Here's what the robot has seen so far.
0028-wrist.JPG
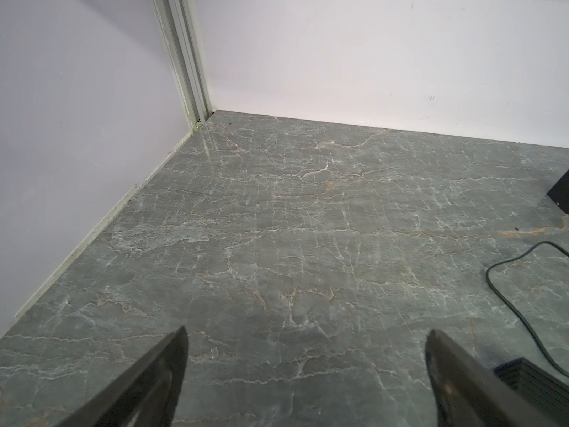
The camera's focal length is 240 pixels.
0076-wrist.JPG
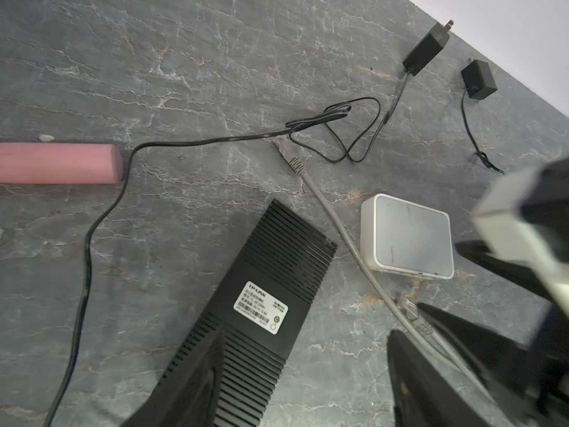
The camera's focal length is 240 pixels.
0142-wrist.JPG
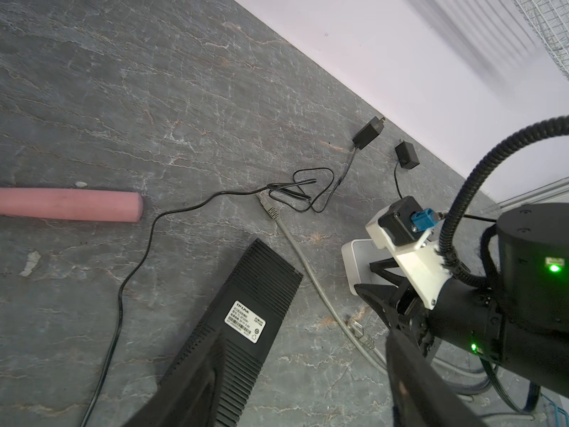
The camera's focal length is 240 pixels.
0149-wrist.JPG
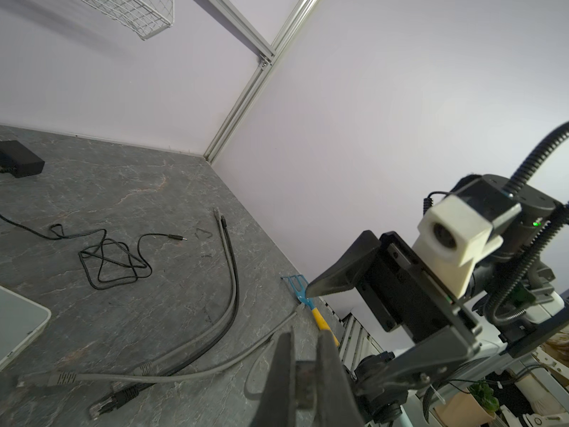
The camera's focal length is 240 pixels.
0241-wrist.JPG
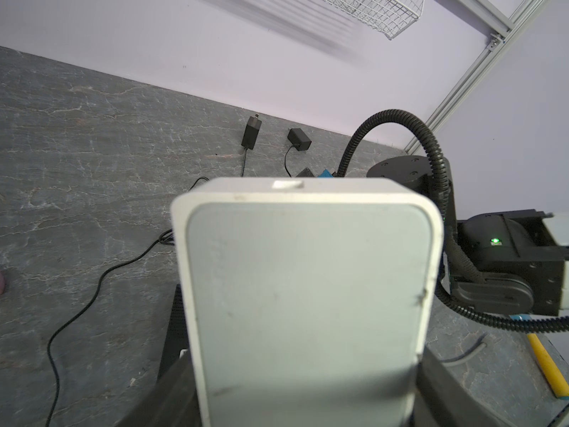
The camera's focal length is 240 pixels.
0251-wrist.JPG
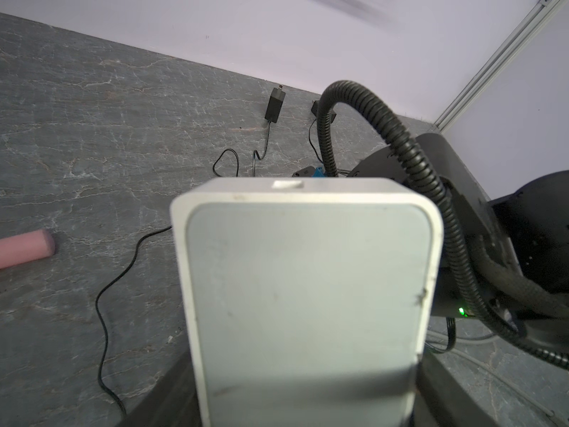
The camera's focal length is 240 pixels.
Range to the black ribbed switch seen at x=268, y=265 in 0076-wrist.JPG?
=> About 18.2 cm.
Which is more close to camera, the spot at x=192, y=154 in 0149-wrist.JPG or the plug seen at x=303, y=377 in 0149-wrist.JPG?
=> The plug seen at x=303, y=377 in 0149-wrist.JPG.
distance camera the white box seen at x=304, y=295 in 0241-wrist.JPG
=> About 6.3 cm.
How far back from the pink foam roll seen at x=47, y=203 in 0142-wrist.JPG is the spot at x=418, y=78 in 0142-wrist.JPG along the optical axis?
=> About 31.3 cm.
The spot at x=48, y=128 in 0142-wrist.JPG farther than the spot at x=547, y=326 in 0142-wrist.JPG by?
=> About 8.9 cm.
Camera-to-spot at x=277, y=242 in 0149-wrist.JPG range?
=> About 84.9 cm.
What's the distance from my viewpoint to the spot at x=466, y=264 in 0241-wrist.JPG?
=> About 19.6 cm.
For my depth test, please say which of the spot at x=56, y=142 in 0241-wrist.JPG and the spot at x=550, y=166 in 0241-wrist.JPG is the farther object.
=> The spot at x=550, y=166 in 0241-wrist.JPG.
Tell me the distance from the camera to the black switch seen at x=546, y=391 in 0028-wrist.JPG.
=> About 13.0 cm.
